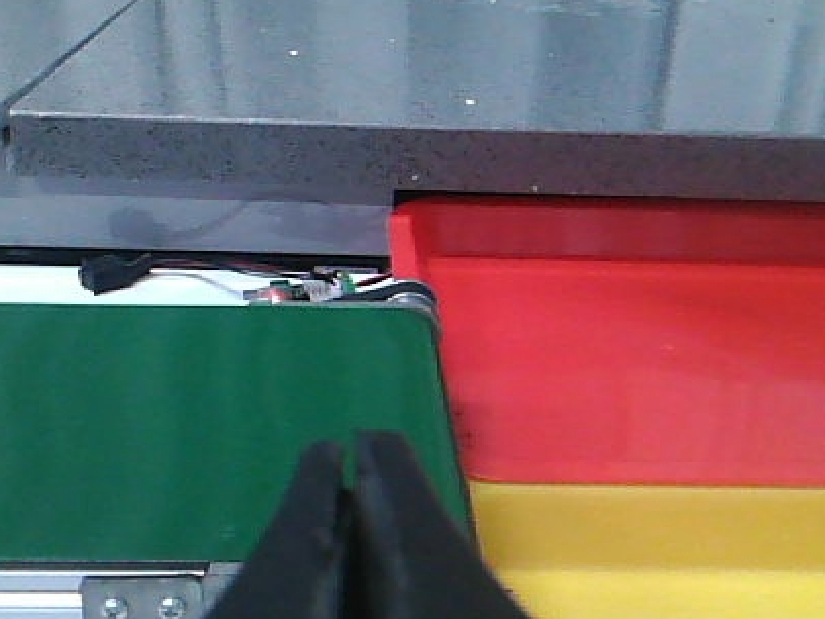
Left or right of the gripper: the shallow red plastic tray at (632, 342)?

right

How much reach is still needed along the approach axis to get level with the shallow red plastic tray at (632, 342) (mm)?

374

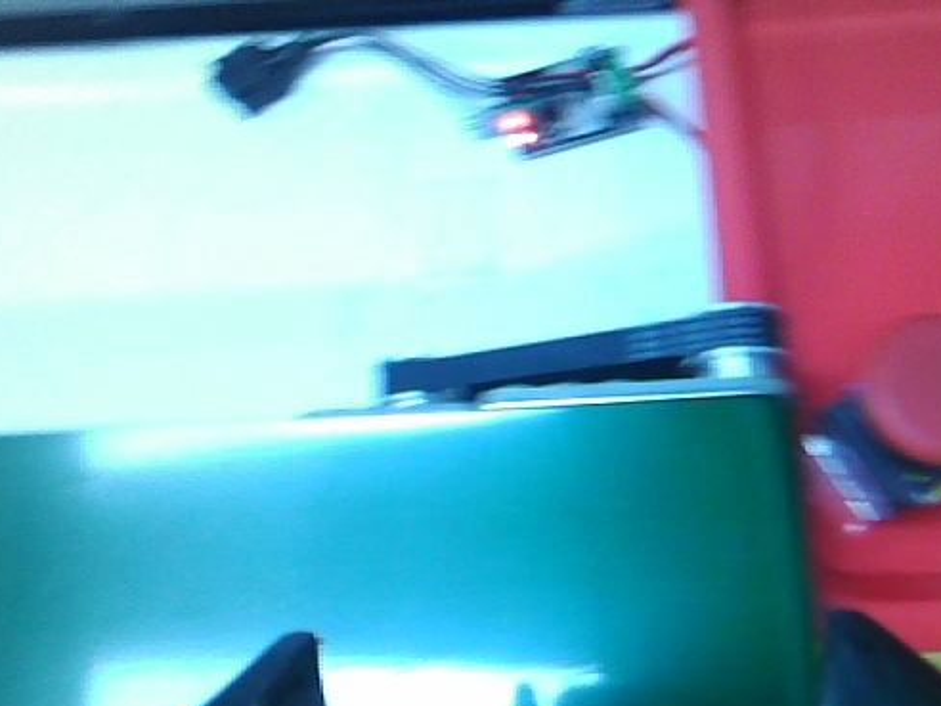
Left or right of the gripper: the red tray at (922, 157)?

right

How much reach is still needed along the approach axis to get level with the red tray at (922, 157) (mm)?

245

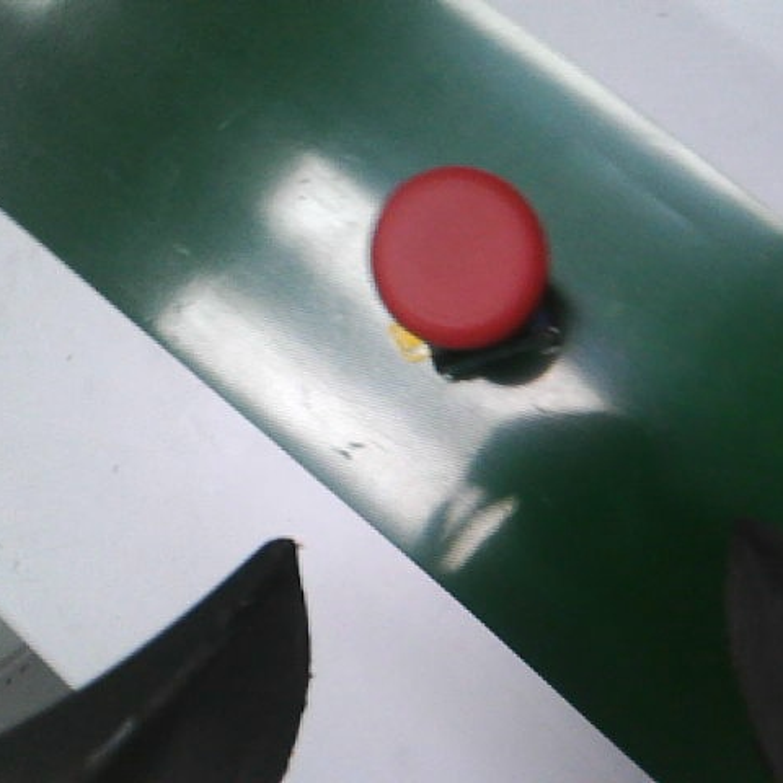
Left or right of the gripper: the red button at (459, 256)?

left

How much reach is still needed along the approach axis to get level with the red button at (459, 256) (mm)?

73

